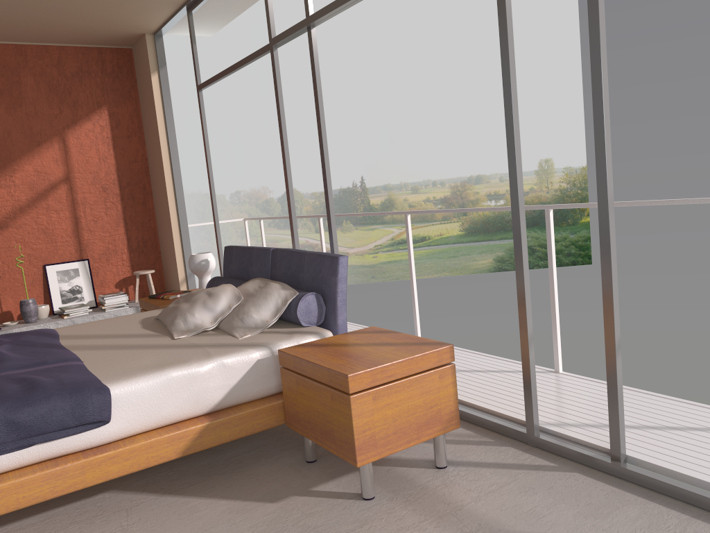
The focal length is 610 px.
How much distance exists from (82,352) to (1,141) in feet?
13.7

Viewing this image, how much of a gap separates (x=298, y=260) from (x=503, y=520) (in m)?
1.93

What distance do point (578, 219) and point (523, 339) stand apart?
21.3 meters

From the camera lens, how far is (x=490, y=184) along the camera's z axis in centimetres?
2288

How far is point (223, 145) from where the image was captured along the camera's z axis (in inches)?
936

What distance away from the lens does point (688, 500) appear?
229cm

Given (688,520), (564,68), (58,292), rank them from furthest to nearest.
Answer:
(564,68)
(58,292)
(688,520)

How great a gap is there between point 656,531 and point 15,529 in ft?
8.38

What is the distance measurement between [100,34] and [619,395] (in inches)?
243

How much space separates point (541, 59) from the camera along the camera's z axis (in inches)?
870

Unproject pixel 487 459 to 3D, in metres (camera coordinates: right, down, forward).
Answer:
(0.61, 0.89, 2.83)

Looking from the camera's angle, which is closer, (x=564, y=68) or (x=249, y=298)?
(x=249, y=298)

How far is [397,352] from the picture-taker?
268cm

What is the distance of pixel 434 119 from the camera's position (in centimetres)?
2279

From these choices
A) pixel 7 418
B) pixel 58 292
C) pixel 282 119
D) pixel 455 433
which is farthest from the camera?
pixel 58 292

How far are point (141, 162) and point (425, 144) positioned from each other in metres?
16.9

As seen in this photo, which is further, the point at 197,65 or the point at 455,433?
the point at 197,65

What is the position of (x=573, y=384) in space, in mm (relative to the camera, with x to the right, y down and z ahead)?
(1231, 667, 3470)

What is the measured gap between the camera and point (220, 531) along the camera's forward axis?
2.44 m

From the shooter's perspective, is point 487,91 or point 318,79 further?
point 487,91

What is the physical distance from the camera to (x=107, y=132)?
6.95m

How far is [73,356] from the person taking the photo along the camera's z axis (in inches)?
125

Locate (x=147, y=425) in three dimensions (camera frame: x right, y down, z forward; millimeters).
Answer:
(-920, 705, 2725)
